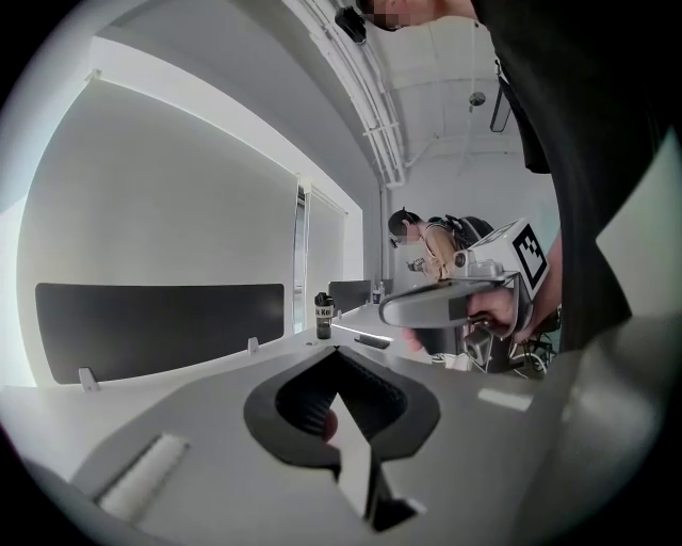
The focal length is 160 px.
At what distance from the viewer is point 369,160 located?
205.4 cm

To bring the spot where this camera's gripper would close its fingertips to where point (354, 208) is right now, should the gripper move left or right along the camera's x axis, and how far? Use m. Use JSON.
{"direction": "right", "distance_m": 0.146}

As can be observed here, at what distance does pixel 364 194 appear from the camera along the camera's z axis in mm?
1785

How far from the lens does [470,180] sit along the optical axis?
2181 millimetres

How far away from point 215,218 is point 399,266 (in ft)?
8.59

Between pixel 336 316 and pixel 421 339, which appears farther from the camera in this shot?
pixel 336 316

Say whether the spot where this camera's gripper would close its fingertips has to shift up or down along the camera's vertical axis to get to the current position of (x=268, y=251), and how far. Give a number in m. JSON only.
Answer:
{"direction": "up", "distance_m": 0.159}

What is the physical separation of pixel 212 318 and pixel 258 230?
19.65 inches

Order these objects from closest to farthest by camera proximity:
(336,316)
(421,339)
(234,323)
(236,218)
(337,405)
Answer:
(421,339)
(337,405)
(234,323)
(236,218)
(336,316)

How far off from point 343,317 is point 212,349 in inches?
33.96

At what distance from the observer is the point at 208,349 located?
385 millimetres

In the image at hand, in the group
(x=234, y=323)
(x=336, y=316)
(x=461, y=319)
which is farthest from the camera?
(x=336, y=316)

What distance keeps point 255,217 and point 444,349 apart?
0.88 meters

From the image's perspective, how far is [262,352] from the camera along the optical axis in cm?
53.2

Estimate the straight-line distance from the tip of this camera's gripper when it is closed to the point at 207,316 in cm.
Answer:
50.0

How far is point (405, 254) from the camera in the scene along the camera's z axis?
103.72 inches

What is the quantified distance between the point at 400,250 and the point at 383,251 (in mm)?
409

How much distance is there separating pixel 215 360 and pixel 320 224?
3.706 feet

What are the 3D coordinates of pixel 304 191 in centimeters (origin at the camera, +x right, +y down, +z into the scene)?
(-26.8, -60.5, 113.4)

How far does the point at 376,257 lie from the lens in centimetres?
213.1

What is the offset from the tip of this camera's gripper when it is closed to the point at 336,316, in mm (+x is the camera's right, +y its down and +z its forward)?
(-30, 248, 931)

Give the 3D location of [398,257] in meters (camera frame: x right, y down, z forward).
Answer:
(1.017, -0.232, 2.690)

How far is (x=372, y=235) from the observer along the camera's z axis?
6.462 feet

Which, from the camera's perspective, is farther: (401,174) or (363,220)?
(401,174)

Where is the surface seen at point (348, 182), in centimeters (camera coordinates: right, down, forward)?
(9.0, -83.1, 140.3)

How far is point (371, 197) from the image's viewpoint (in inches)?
79.24

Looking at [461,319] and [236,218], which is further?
[236,218]
